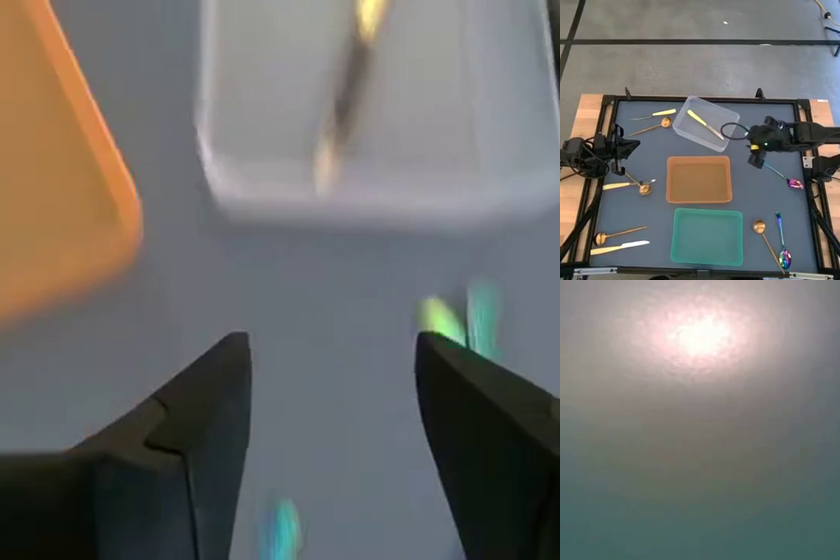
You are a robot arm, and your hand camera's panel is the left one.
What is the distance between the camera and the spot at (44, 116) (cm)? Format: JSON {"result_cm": 27.5}
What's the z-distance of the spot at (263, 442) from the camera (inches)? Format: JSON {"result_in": 10.4}
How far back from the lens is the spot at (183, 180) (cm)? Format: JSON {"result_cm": 28.3}
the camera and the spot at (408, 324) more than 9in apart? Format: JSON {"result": true}
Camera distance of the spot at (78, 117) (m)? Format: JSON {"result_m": 0.278}
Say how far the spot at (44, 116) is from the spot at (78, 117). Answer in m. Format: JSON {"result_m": 0.018}
